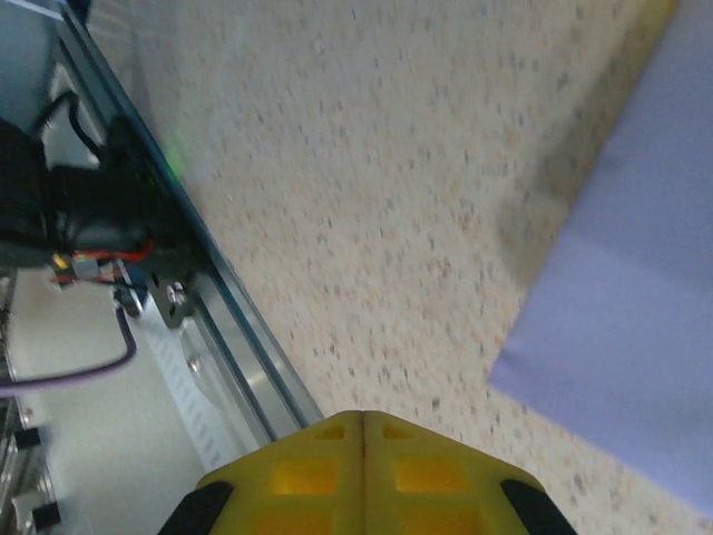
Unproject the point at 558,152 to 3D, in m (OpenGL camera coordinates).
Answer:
(0.069, 0.042, -0.150)

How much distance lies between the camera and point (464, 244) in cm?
17.5

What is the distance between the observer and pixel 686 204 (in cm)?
12.7

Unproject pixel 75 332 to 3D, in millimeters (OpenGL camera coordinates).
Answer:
(-330, -71, -504)

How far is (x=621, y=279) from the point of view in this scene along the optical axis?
0.456 feet

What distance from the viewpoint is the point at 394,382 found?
7.88 inches

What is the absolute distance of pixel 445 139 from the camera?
179 mm

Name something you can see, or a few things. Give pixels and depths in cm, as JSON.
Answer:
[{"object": "paper", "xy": [635, 323], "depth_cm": 13.7}]

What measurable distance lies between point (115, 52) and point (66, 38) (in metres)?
0.147

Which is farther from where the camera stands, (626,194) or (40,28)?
(40,28)

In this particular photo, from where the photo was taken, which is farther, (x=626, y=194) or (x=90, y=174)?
(x=90, y=174)

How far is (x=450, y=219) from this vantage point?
0.587 feet

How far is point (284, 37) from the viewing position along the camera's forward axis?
24.3 centimetres

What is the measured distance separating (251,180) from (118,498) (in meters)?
0.367

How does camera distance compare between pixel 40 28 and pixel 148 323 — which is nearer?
pixel 148 323

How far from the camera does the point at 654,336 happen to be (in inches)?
5.27

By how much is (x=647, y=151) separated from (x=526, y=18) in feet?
0.214

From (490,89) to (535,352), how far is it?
0.100m
